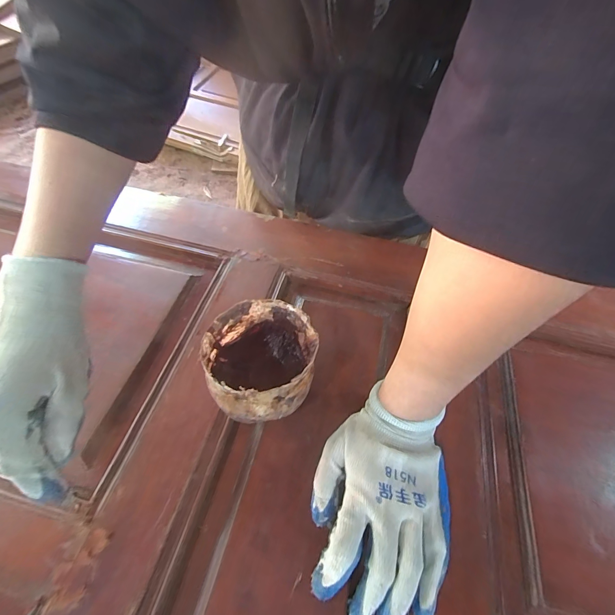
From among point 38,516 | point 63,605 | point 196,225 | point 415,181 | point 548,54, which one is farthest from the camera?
point 196,225

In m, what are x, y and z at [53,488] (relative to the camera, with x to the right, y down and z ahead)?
(-0.180, 0.129, 0.224)

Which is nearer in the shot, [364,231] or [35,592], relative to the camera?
[35,592]

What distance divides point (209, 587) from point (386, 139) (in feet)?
1.47

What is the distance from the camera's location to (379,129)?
35.1 cm

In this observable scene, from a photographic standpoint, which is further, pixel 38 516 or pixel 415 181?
pixel 38 516

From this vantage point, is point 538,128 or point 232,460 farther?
point 232,460

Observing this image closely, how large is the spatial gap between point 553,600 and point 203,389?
13.00 inches

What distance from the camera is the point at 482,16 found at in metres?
0.09

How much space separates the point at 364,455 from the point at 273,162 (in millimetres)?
364

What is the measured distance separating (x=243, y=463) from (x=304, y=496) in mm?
62

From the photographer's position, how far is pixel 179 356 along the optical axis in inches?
13.04

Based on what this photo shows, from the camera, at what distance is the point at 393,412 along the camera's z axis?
252 millimetres

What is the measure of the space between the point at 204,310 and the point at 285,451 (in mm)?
181

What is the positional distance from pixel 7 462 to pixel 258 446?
0.569 feet

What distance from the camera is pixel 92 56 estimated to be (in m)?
0.23

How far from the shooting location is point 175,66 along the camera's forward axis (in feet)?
0.86

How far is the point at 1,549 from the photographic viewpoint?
0.24 meters

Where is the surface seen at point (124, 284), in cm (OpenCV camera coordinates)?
(-22.0, -2.8, 38.1)

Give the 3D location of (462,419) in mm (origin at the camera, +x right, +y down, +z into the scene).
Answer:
(147, 106, 300)

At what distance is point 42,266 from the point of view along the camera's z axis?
22.3cm

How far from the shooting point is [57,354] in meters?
0.22

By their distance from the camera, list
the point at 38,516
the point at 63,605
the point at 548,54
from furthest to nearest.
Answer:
the point at 38,516 > the point at 63,605 > the point at 548,54
